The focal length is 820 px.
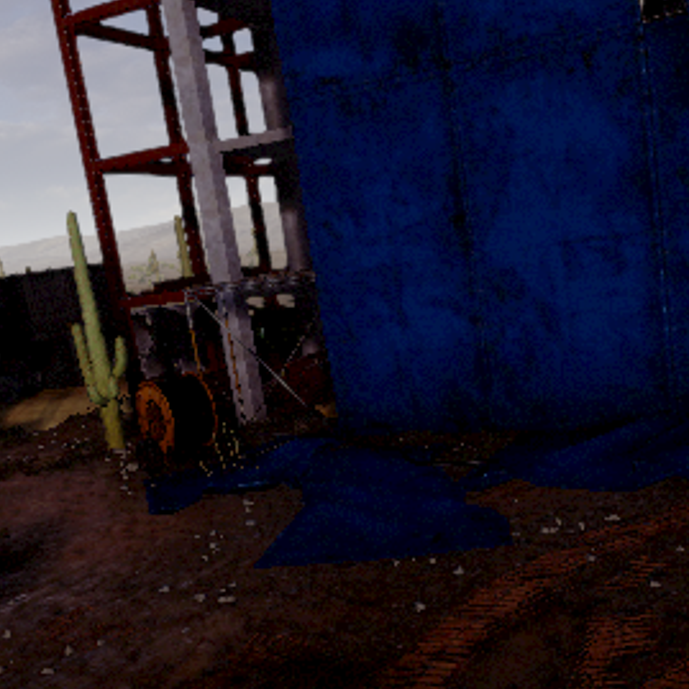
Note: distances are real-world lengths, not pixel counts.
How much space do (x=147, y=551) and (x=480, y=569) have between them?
6.09 metres

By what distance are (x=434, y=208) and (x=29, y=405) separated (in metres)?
18.8

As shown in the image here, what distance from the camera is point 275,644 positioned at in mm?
10182

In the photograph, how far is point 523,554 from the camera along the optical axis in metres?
11.4

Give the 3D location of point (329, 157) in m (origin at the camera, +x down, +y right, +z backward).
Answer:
(-4.25, -0.25, -19.11)

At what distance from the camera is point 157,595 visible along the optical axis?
12281 mm

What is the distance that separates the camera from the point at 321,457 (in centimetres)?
1807

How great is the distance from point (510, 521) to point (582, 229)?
6.90 meters

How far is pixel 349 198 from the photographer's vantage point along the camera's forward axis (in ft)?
62.5

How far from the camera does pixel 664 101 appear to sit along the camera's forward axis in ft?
50.8

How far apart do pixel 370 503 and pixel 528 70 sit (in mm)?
9298

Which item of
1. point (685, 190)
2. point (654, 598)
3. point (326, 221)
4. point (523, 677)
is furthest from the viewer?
point (326, 221)

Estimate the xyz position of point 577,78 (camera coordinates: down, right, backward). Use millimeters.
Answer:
(-5305, 4733, -16170)

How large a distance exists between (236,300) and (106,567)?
10684 millimetres

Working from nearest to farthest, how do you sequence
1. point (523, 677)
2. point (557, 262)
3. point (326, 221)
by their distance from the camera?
point (523, 677)
point (557, 262)
point (326, 221)

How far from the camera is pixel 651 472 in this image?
43.8ft

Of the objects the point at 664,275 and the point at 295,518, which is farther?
the point at 664,275

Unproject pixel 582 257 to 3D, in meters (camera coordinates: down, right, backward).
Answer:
(-1.79, 5.04, -16.73)

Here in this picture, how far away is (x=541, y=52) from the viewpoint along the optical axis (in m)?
16.4

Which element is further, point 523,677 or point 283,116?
point 283,116

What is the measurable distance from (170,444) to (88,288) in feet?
18.7

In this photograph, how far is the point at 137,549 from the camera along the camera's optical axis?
14502mm

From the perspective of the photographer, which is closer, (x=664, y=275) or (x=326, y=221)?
(x=664, y=275)
